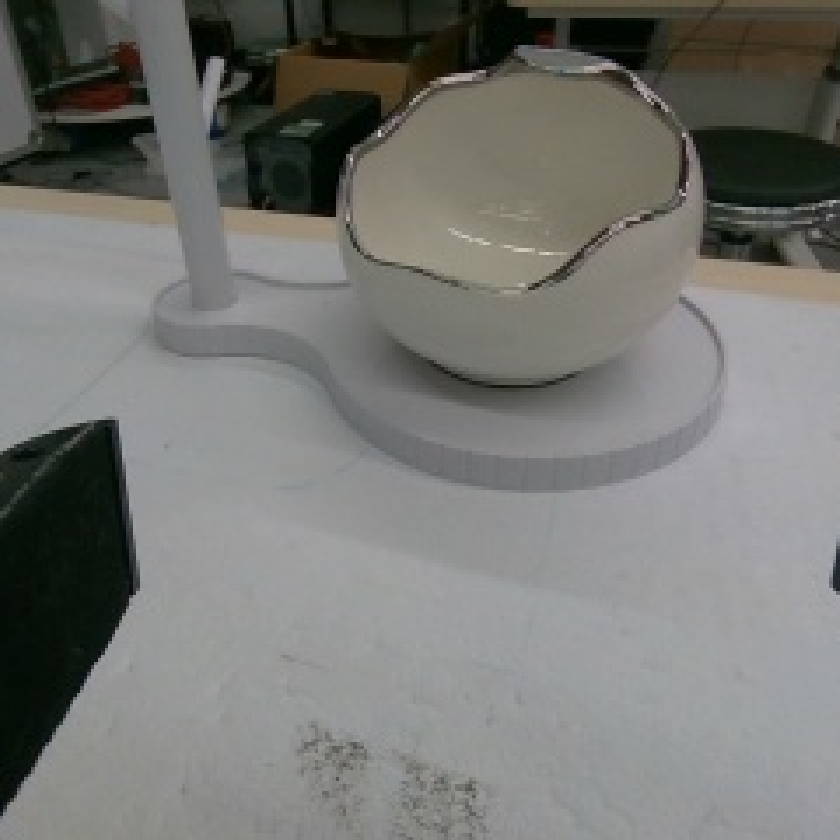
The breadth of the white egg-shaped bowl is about 12.3 cm.
